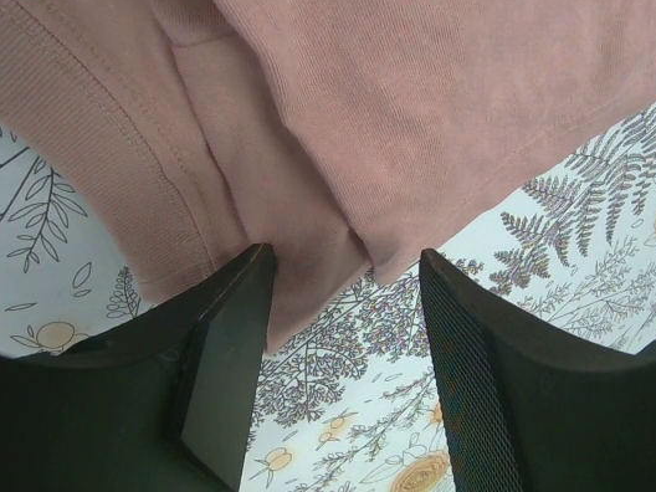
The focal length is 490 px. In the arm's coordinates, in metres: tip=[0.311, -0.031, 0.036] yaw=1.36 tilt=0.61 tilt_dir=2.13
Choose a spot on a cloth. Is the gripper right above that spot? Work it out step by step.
Cloth: at (216, 60)
Going straight down, the gripper lands at: (339, 254)
Gap right in the picture ≈ -0.029 m
Gap up in the picture ≈ 0.060 m
Picture right, in the arm's axes = (cos(yaw), sin(yaw)) = (cos(1.36), sin(1.36)) = (0.209, 0.978)
Picture up, in the arm's axes = (-sin(yaw), cos(yaw)) = (-0.978, 0.209)
Move = gap right × picture right + gap up × picture up = -0.029 × (0.209, 0.978) + 0.060 × (-0.978, 0.209) = (-0.065, -0.016) m
Goal = tip + move = (0.311, -0.031) + (-0.065, -0.016) = (0.246, -0.047) m
Length of the move = √((-0.065)² + (-0.016)²) = 0.067 m
Lined up (within 0.02 m)? 0.067 ≥ 0.02, so no
